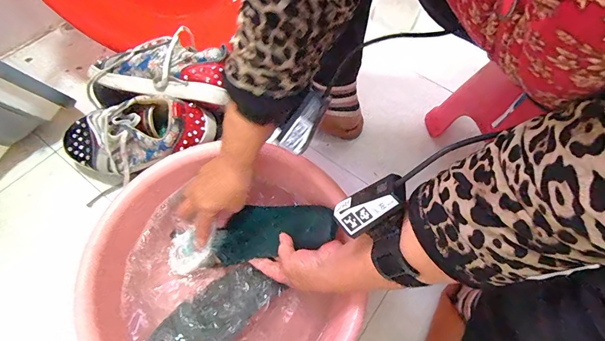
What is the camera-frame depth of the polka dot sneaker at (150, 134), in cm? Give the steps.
Edge pixels: (74, 162), (201, 107)
True span parallel to the image plane ≈ 20.8 cm
Span in the image = sqrt((201 - 74)^2 + (162 - 107)^2) = 138 px
Focal length ≈ 340 px
Depth = focal length * true span / span in the image = 340 * 20.8 / 138 = 51.2 cm
